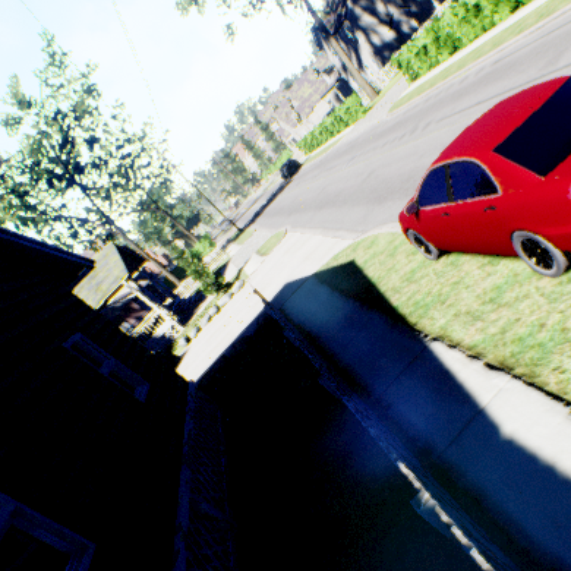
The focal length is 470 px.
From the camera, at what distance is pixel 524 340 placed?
471 centimetres

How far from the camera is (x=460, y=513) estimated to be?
122 inches

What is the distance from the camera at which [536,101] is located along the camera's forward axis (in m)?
5.20

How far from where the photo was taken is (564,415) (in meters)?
3.62

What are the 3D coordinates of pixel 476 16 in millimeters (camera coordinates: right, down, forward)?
(9302, -12617, 23386)

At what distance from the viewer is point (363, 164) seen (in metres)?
22.5

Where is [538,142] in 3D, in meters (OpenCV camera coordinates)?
(2.63, -1.45, 4.79)

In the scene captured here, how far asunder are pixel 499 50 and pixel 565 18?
3.71 meters

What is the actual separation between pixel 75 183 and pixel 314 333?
3777cm

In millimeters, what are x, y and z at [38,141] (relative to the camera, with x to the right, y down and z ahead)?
(-17496, -10056, 38679)

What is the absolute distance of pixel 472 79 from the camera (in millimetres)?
17614

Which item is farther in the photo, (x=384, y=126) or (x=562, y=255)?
(x=384, y=126)

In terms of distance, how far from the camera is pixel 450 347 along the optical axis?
5.72 m

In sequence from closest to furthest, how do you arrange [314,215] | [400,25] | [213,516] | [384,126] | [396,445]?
1. [396,445]
2. [213,516]
3. [314,215]
4. [384,126]
5. [400,25]

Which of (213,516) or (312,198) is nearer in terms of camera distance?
(213,516)

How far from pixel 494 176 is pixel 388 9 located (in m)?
53.7

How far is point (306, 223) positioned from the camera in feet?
74.8

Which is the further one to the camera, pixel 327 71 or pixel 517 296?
pixel 327 71

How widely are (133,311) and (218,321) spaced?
31395 millimetres

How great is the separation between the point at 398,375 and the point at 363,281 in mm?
4180

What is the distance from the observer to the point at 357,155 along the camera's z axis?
86.4 ft

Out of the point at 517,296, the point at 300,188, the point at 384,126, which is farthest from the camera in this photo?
the point at 300,188

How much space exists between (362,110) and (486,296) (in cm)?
3701
